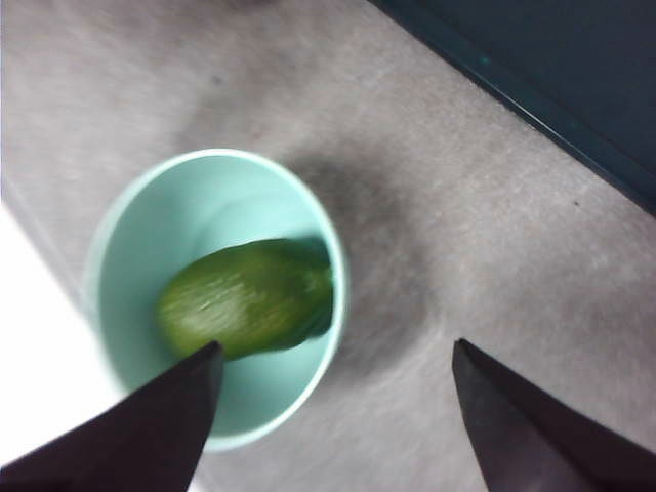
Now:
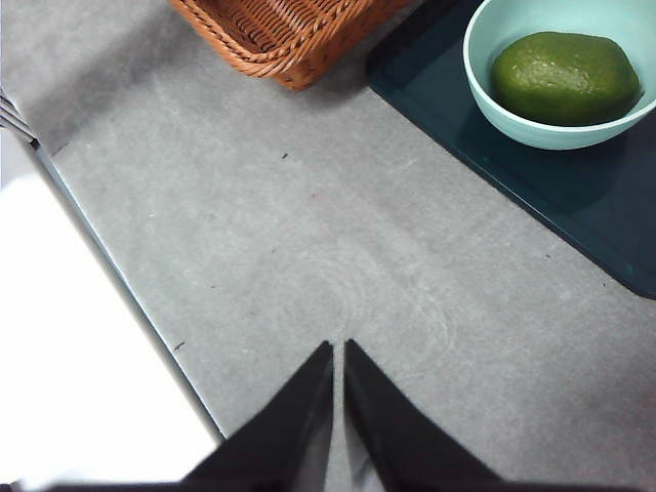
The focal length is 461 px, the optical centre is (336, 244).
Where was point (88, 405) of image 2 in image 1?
[43, 404]
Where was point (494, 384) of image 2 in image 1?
hidden
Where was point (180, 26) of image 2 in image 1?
out of view
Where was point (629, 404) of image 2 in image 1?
out of view
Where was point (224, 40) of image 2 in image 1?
out of view
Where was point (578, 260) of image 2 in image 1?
[623, 208]
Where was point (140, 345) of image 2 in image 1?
[83, 338]
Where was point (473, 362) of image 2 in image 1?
hidden
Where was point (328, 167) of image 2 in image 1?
[272, 93]
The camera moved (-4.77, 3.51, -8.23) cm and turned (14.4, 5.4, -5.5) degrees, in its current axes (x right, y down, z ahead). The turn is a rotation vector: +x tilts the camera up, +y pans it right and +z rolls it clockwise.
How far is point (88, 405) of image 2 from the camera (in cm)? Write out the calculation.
Same point in image 1: (43, 404)
Lens distortion: small
Corrected for the turn = (43, 404) rotated by (-14.4, -5.4, 5.5) degrees = (-91, 529)
Shift in x = -91 - 88 = -179 px
Pixels from centre = -91 - 336 = -427 px
Depth = (focal length · move right - pixels from centre · move ahead) / shift = (461 · (-4.77) - (-427) · (-8.23)) / (-179) = (-2198.97 - 3514.21) / (-179) = -5713.18 / (-179) = 31.9 cm
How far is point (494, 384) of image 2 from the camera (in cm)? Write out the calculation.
Same point in image 1: hidden, so can't triangulate
Depth by eye ≈ 26.8 cm
